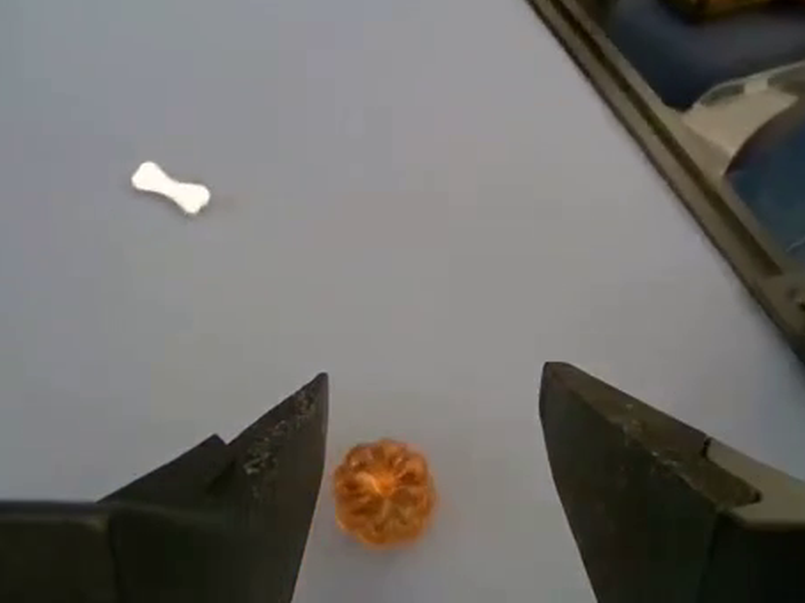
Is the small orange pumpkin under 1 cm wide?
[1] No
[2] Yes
1
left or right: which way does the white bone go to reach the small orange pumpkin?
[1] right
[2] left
1
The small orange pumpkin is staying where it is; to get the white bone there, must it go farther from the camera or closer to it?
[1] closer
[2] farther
1
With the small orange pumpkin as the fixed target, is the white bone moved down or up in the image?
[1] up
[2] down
2
